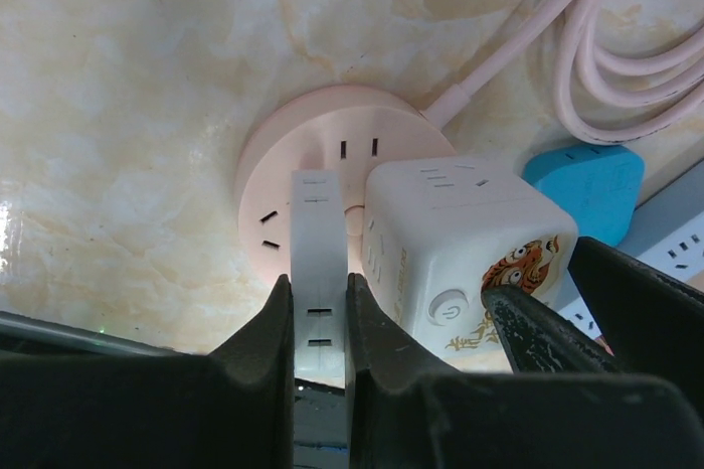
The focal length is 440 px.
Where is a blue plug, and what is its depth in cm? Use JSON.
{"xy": [588, 176], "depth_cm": 20.8}
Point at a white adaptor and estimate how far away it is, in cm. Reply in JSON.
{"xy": [467, 232], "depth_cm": 13.2}
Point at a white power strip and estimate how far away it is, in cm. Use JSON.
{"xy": [686, 231], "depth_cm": 22.3}
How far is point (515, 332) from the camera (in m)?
0.13
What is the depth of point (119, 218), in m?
0.21
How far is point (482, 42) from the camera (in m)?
0.18
